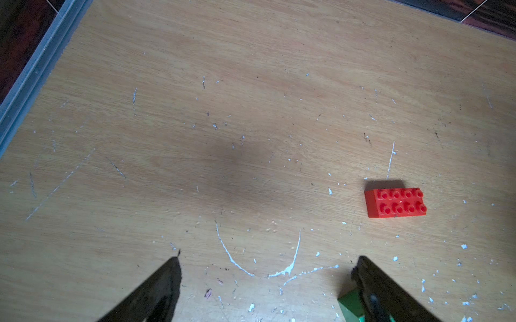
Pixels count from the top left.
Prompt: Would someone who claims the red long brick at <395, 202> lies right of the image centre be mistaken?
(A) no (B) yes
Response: (A)

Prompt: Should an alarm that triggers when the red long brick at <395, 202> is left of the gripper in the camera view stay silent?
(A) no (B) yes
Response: (B)

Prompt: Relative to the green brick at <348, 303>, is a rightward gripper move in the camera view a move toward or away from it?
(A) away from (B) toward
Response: (B)

